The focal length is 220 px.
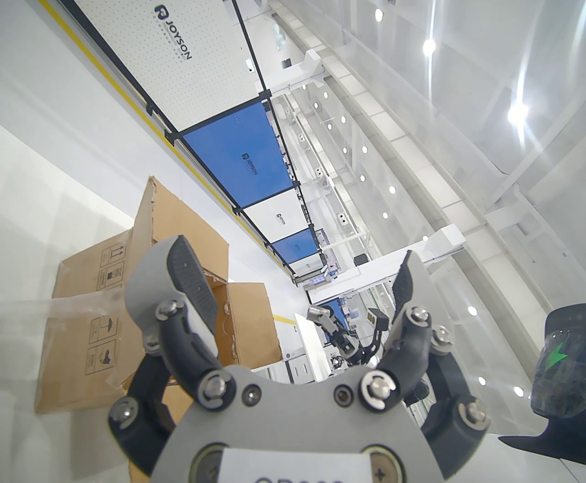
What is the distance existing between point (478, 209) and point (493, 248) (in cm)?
96.9

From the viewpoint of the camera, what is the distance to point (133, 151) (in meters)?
1.67

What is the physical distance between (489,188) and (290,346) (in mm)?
5293

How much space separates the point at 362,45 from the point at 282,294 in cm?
721.2

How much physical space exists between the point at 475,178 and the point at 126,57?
20.557ft

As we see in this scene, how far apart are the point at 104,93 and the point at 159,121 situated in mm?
684

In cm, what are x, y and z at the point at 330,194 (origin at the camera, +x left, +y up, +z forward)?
(-120.5, 170.9, 784.7)

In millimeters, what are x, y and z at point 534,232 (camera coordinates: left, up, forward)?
(-4884, 189, 4167)

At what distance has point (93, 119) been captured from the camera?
1.35 m

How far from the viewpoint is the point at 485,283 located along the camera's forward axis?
4.92m

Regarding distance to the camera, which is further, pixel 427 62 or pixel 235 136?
pixel 427 62

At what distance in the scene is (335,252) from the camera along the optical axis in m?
7.38

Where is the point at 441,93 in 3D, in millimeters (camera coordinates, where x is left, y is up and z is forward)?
(-3222, 3328, 4662)

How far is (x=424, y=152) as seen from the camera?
5.70 metres

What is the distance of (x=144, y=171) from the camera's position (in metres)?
1.71

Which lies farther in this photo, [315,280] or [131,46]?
[315,280]

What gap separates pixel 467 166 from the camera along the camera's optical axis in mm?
4847

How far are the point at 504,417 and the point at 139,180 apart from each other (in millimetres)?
8271

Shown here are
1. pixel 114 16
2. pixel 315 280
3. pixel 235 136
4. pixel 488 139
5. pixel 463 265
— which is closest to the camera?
pixel 114 16

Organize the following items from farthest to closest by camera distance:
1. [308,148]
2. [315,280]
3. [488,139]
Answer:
[308,148], [315,280], [488,139]

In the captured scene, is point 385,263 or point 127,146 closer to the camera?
point 127,146

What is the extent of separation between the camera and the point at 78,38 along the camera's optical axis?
1.39m

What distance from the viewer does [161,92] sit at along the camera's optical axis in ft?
6.33
